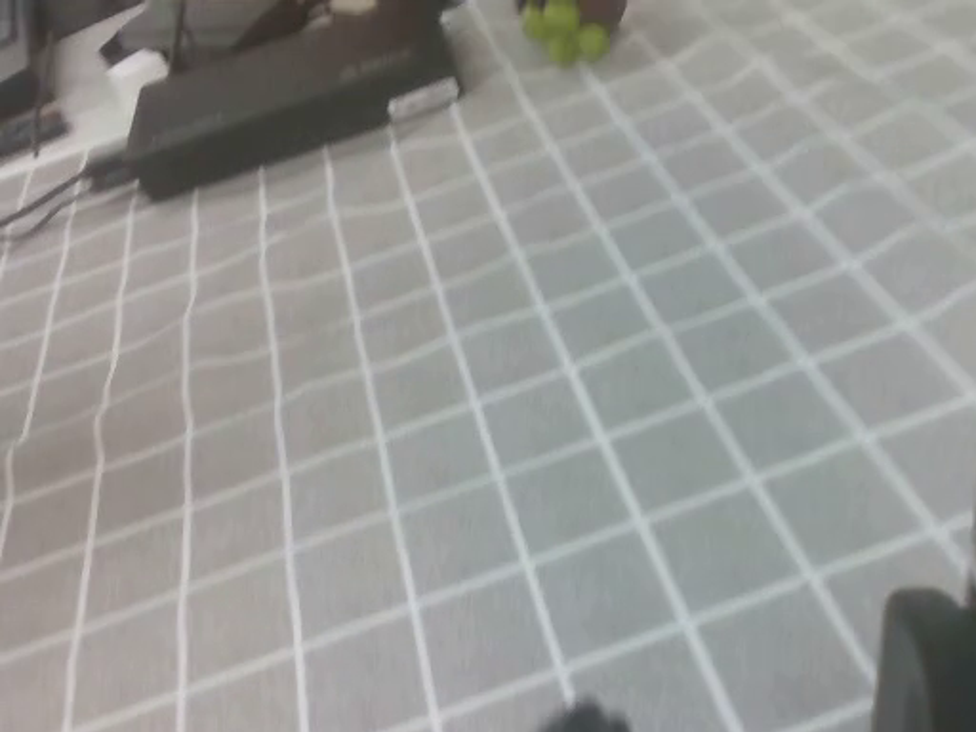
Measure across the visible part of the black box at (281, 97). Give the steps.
Physical size ~ 19.5 cm
Edge pixels: (130, 150), (449, 39)
Size in pixels = sqrt((449 - 130)**2 + (150 - 39)**2) = 338 px
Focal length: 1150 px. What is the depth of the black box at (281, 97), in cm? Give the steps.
Distance from the camera = focal length * physical size / size in pixels = 1150 * 19.5 / 338 = 66.3 cm
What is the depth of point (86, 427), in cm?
52.5
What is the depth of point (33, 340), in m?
0.603
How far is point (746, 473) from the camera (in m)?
0.389
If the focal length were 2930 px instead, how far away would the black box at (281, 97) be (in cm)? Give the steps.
Distance from the camera = focal length * physical size / size in pixels = 2930 * 19.5 / 338 = 169.0 cm
